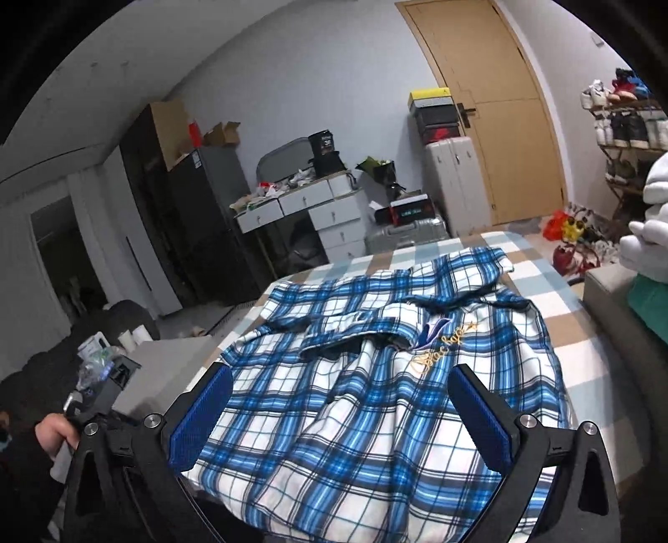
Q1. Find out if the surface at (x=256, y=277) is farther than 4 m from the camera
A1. no

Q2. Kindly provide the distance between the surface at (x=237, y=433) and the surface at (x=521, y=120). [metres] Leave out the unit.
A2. 2.27

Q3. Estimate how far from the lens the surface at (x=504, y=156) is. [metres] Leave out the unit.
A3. 1.45

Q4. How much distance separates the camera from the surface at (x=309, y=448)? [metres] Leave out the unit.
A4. 0.21

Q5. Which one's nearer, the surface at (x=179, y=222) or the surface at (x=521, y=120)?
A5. surface at (x=521, y=120)

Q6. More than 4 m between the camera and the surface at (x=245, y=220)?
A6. no

